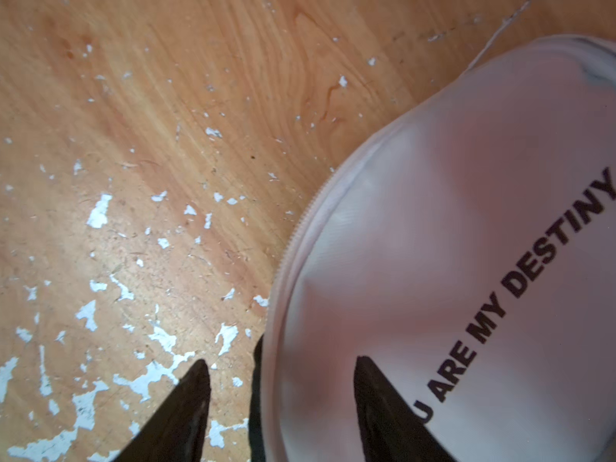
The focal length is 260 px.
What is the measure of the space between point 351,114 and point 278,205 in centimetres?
6.1

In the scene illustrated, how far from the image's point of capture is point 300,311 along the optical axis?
10.2cm

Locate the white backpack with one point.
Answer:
[483,240]

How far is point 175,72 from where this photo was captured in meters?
0.127

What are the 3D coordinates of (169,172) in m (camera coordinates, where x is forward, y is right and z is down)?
(0.133, -0.076, -0.030)

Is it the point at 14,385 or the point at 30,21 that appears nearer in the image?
the point at 30,21

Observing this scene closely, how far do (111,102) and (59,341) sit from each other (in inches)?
5.07

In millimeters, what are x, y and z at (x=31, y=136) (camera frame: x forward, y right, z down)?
(121, -145, -46)

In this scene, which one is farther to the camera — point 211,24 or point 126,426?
point 126,426

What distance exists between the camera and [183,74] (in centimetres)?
12.8

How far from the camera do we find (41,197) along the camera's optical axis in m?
0.125

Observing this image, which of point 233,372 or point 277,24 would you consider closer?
point 277,24

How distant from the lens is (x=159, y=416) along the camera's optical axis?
0.215ft

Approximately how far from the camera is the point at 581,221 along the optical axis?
0.137 meters

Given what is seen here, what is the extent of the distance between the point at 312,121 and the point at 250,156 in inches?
1.51

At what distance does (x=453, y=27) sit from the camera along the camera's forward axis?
0.145 metres

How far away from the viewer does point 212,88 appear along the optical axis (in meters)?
0.131
